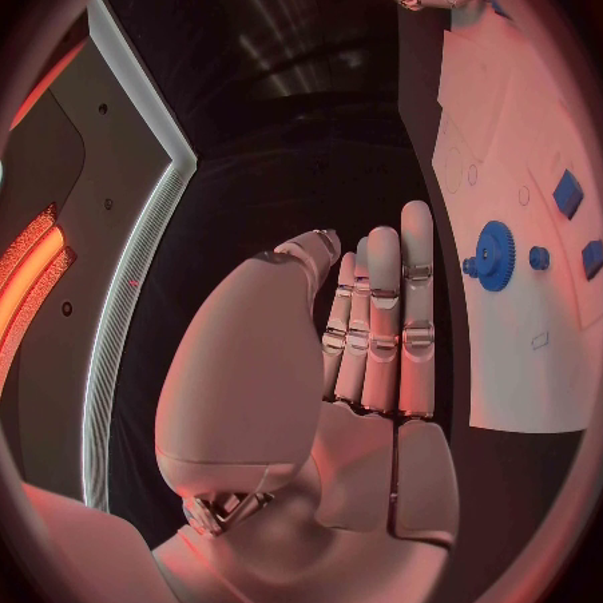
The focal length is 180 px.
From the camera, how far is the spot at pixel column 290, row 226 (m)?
That's 0.852m.
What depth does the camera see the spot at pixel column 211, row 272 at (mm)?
Roughly 912mm from the viewpoint.
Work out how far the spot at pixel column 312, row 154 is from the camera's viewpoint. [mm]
Roughly 958mm from the viewpoint.
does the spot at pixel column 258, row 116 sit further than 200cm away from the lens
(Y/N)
N
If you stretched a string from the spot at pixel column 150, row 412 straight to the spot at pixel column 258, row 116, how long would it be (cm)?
About 181.9cm apart.
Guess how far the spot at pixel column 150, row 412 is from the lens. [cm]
Around 79.2cm.
